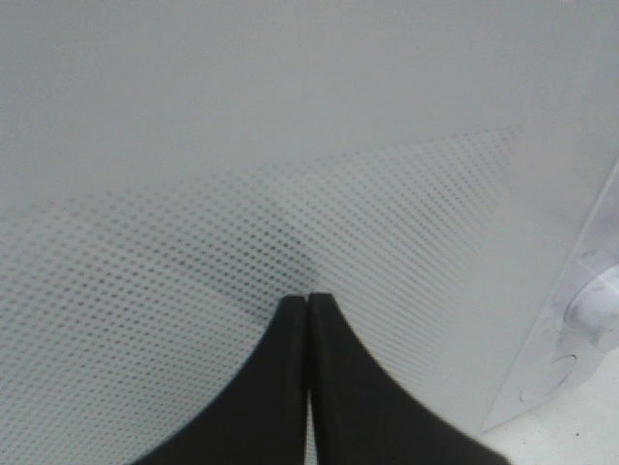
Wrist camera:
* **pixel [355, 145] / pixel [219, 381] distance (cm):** 7
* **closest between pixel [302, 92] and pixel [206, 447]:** pixel [206, 447]
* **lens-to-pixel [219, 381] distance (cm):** 13
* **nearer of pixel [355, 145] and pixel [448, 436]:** pixel [448, 436]
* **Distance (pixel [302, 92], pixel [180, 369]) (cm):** 7
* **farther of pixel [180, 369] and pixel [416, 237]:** pixel [416, 237]
